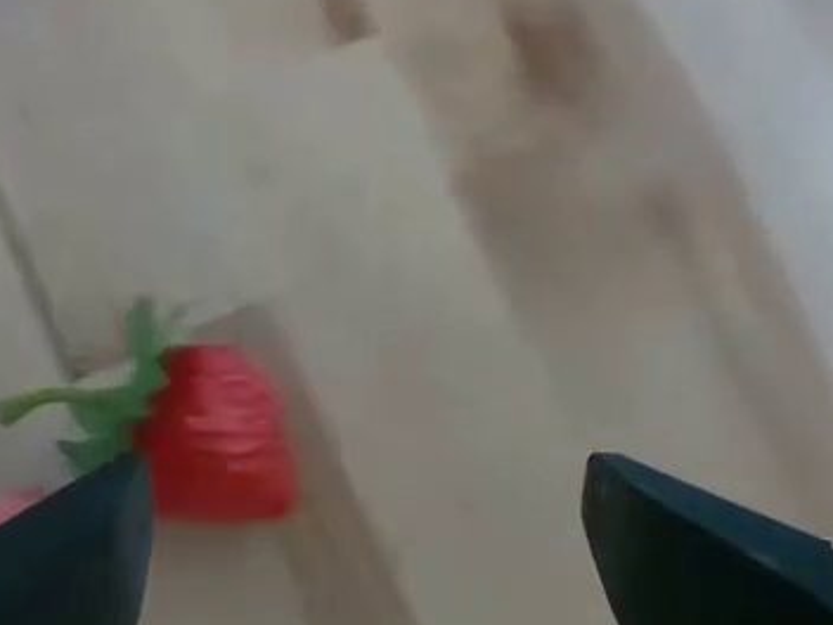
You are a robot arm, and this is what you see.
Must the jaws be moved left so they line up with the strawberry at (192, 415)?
Yes.

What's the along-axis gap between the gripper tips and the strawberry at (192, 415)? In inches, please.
1.2 in.

